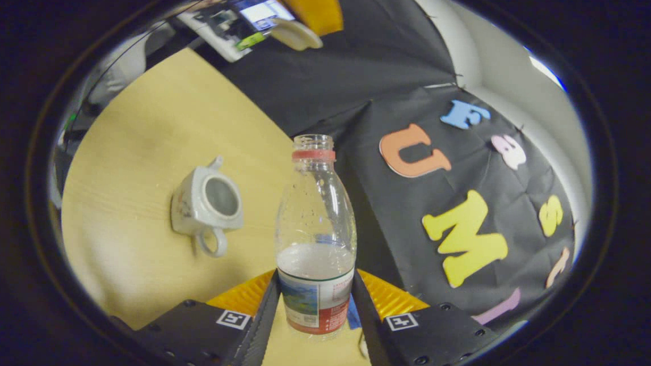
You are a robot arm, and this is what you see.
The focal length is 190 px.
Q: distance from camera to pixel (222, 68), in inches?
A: That's 28.7 inches.
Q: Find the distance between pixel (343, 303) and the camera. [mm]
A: Maybe 108 millimeters.
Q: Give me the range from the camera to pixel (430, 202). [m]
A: About 0.646 meters from the camera.
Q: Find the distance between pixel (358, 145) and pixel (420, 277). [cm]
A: About 75.5 centimeters, straight-line.
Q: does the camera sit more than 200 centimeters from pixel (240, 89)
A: nope
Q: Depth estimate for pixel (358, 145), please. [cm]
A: Somewhere near 92.7 centimeters.
